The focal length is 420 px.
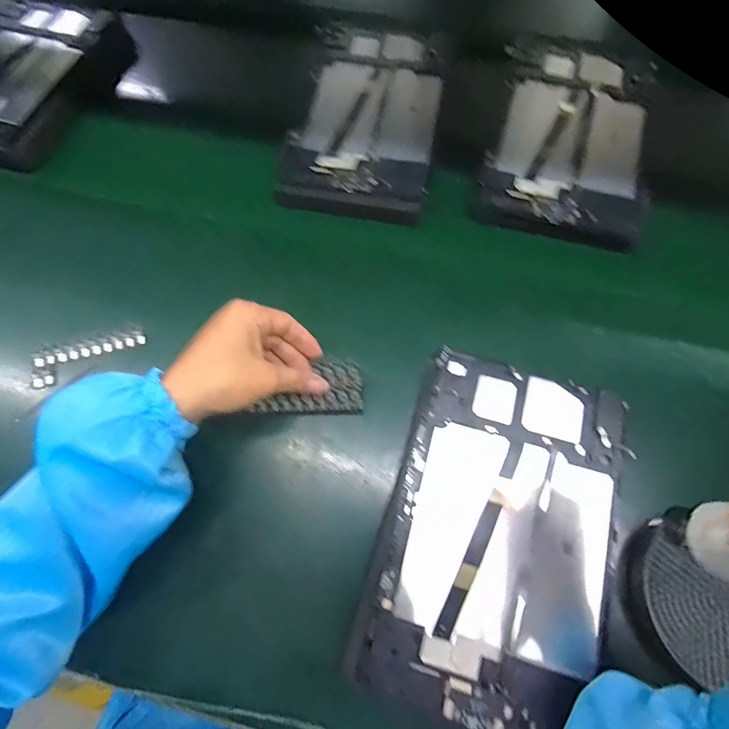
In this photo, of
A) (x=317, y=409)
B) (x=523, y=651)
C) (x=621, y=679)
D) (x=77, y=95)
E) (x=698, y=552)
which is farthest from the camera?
(x=77, y=95)

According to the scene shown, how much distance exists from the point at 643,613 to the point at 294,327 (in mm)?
319

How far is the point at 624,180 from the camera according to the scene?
395 millimetres

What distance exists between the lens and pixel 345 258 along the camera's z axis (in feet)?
2.150

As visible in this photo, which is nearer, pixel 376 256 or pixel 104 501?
pixel 104 501

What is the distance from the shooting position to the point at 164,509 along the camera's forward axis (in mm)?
274

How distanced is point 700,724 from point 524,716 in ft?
0.324

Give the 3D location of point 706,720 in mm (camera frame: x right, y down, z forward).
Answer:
(160, 167, 195)

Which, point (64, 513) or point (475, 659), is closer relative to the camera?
point (64, 513)

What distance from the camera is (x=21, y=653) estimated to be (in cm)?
24.3

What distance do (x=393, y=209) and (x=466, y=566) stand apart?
31.6 centimetres

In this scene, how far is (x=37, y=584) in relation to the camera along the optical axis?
24.4 centimetres

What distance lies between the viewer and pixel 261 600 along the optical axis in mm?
381

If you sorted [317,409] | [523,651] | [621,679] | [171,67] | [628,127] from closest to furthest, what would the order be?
[621,679]
[523,651]
[317,409]
[628,127]
[171,67]

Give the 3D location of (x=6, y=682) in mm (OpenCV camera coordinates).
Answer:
(-206, 183, 240)

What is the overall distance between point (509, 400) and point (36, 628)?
13.49 inches

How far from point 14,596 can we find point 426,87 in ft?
1.800

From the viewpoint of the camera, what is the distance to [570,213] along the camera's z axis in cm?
38.3

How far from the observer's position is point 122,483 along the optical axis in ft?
0.808

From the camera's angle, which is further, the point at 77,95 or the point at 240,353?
the point at 77,95

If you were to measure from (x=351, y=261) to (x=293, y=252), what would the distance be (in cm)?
9.6

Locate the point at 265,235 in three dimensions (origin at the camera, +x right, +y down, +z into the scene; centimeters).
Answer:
(-15.5, -20.1, 65.1)

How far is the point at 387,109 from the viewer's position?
44.3cm
